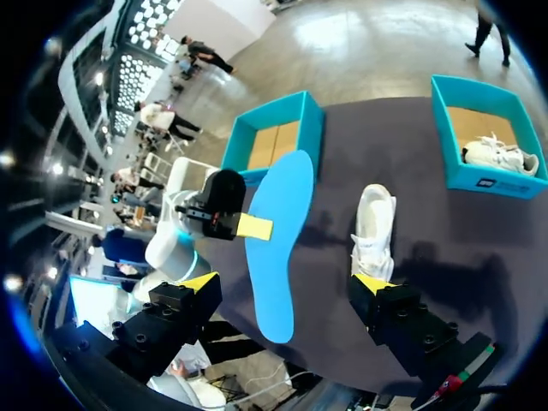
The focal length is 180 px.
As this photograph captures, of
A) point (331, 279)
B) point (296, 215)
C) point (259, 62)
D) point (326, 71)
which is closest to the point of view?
point (296, 215)

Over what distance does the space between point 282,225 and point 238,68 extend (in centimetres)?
490.7

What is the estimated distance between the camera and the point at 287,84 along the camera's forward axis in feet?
6.75

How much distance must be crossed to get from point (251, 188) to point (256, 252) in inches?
22.84

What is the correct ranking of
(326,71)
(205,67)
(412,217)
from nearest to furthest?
(412,217) < (326,71) < (205,67)

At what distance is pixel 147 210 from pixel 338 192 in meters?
3.79

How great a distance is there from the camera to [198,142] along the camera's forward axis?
3.37m

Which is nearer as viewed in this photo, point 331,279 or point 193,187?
point 331,279

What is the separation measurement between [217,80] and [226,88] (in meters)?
1.27

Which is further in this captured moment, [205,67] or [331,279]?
[205,67]

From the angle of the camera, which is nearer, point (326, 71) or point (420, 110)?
point (420, 110)

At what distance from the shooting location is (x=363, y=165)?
1.633 ft

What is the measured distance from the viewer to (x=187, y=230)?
306mm

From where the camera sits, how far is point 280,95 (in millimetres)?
2071

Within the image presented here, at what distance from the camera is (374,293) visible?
7.4cm

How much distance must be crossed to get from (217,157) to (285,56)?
214.8cm

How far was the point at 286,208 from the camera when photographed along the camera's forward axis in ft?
0.66

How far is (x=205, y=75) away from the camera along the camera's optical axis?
473.1 cm

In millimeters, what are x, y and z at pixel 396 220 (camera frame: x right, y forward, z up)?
(293, 414, -26)

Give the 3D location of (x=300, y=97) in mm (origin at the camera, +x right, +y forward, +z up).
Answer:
(49, 544, 399)

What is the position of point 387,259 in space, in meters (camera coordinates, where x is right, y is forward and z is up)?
(0.232, 0.356, -0.113)

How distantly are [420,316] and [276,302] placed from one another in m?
0.18

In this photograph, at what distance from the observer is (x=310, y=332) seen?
477 mm
